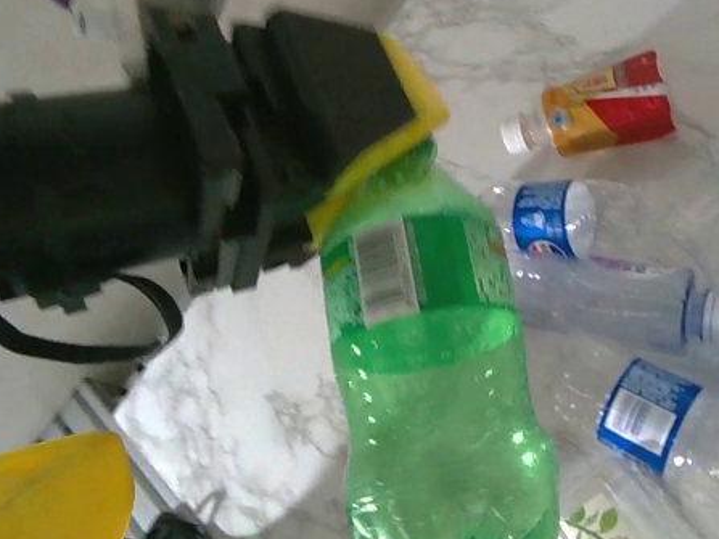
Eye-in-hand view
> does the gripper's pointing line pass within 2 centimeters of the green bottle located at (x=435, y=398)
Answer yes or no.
no
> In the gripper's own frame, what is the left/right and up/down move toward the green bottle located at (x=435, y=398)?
0.2 centimeters to the left / 4.1 centimeters down
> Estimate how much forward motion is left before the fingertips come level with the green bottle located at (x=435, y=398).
around 6.6 centimeters
